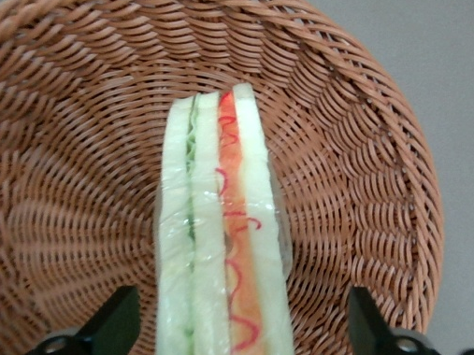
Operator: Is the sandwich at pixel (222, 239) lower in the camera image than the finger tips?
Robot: No.
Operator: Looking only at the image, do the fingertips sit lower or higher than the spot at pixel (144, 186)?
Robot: In the image, the fingertips appear lower than the spot at pixel (144, 186).
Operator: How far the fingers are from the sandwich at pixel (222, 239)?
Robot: About 3.7 centimetres from the sandwich at pixel (222, 239).
